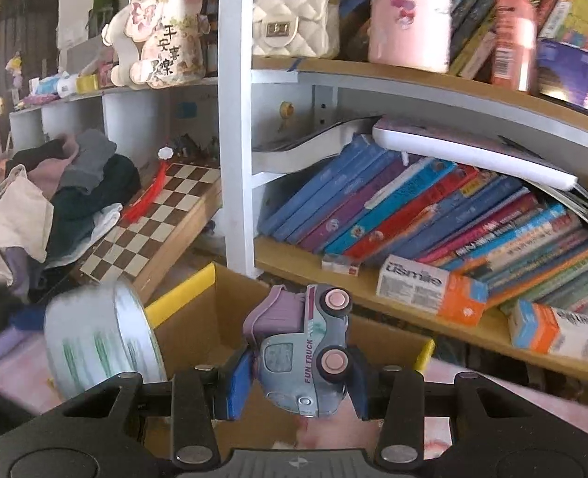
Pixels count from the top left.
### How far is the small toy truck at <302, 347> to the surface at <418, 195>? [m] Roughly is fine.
0.36 m

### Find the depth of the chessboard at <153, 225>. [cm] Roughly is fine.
49 cm

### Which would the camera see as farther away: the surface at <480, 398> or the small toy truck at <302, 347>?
The small toy truck at <302, 347>

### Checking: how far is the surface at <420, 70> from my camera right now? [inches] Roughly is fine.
12 in

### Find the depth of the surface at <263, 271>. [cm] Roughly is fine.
55 cm

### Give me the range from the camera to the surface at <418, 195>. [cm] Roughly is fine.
43 cm

